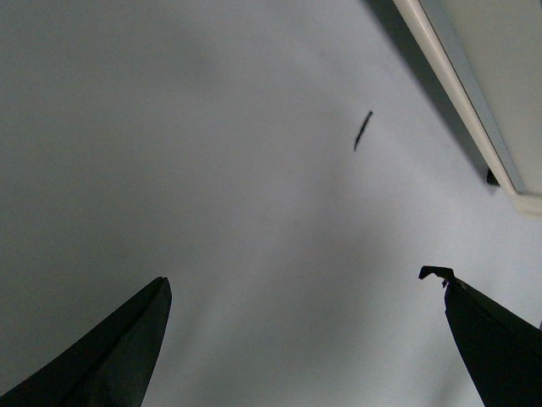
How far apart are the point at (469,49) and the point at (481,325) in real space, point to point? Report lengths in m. 0.119
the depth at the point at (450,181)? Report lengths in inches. 9.9
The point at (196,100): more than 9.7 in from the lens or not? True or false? False
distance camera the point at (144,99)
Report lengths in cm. 10.0
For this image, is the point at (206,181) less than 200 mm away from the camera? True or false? True
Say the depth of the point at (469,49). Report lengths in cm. 14.4
